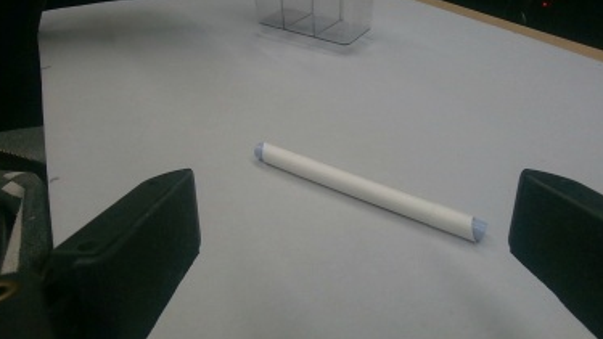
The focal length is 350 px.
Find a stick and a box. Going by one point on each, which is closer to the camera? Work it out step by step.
Stick: at (370, 190), depth ≈ 20.3 cm
Box: at (314, 4), depth ≈ 38.6 cm
Depths: 20.3 < 38.6
Closer to the camera: stick
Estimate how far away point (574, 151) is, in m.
0.253
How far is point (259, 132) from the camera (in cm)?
26.1
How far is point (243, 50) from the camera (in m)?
0.380
